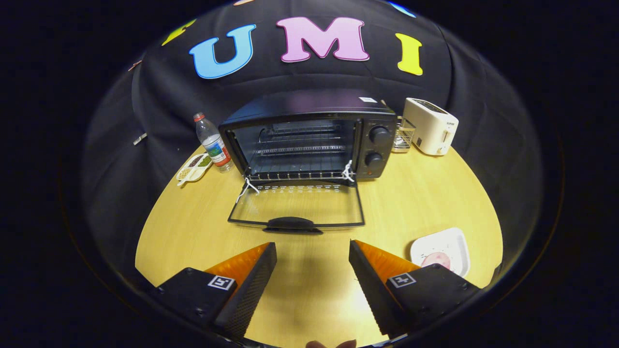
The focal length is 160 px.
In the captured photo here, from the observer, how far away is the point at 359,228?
28.9 centimetres

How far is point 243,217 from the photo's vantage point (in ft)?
1.07

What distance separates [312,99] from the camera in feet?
1.00

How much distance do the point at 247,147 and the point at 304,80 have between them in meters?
0.44

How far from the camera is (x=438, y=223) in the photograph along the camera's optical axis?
260mm

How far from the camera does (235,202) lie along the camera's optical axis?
360 mm

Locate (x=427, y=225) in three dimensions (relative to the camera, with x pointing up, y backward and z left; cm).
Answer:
(-11.3, -26.4, -24.6)

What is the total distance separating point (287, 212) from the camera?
1.078ft

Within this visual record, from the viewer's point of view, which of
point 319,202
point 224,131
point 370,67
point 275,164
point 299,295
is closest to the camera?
point 299,295

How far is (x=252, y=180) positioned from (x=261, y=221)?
0.359 ft

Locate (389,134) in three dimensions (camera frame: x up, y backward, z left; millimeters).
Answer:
(95, -252, -136)

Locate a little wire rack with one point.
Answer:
(404,135)

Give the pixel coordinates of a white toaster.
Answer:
[430, 125]

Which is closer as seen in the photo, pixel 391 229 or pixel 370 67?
pixel 391 229

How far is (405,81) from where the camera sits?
1.668ft

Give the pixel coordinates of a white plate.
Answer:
[452, 244]

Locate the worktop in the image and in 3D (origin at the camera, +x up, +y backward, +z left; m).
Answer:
(193, 227), at (-0.141, -0.310, 0.314)

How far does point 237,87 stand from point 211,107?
0.18 meters

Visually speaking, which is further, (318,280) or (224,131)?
(224,131)

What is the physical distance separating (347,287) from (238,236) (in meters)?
0.25

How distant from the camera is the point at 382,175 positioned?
14.82 inches

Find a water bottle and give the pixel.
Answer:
(213, 142)

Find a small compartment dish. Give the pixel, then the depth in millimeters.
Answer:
(193, 167), 466 millimeters
